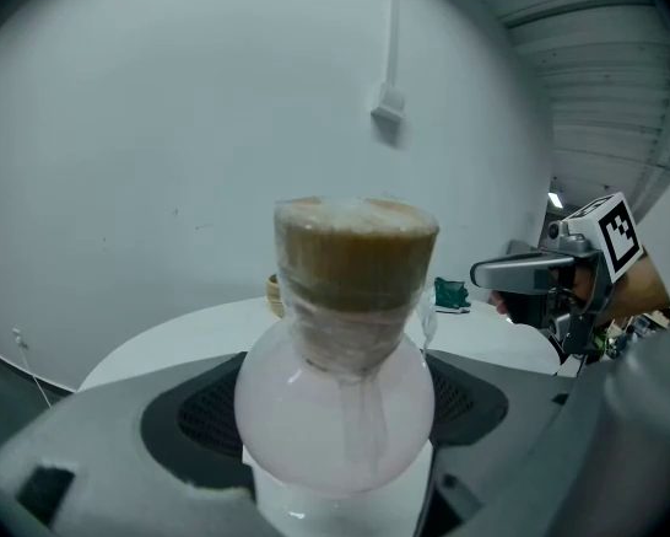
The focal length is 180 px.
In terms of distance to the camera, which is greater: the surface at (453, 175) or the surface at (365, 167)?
the surface at (453, 175)
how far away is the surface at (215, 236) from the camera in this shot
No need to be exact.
41 centimetres
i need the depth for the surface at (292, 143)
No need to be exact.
39 centimetres
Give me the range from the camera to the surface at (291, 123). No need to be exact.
37 centimetres
